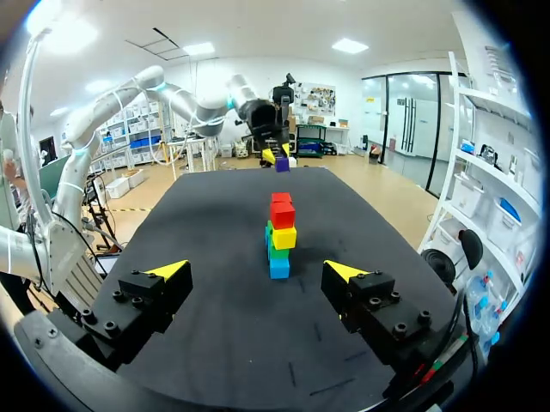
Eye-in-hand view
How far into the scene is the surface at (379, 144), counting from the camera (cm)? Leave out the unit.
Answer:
384.7
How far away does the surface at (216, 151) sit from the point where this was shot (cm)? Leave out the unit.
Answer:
385.3
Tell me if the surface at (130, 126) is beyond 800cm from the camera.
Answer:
Nope
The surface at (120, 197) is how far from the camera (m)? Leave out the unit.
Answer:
2.250
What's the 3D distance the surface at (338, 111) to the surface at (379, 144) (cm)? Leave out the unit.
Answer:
140.5
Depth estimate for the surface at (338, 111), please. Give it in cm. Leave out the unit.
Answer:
413.8
